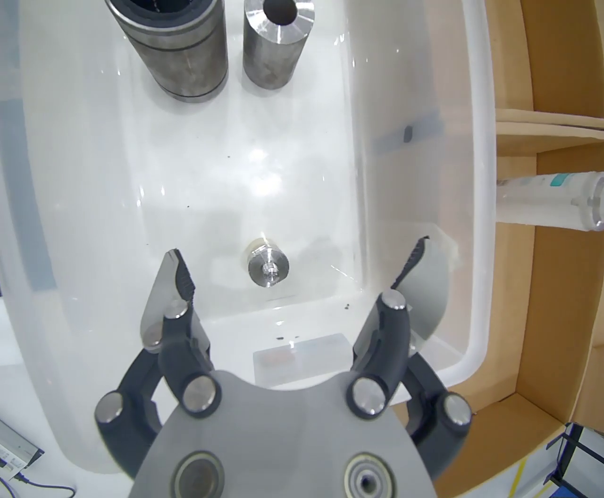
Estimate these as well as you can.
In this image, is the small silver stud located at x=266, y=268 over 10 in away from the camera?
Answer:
no
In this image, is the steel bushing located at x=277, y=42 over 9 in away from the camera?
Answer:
no
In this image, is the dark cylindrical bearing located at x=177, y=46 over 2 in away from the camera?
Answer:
yes
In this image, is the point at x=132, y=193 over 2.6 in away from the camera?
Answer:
yes
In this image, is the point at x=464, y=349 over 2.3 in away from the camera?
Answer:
yes
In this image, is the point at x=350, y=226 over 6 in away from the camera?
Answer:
yes
